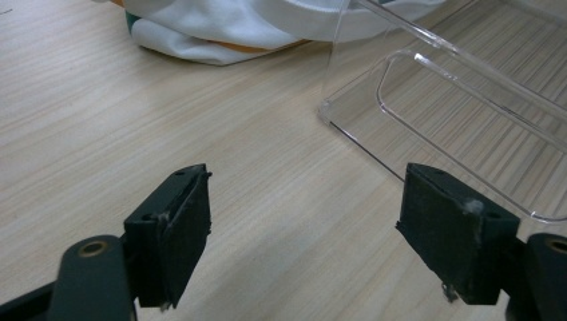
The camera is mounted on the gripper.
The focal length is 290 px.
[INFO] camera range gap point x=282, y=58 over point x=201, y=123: 3.8 cm
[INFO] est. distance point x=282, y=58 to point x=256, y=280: 15.5 cm
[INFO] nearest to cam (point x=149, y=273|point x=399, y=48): Point x=149, y=273
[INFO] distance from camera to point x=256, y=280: 13.0 cm
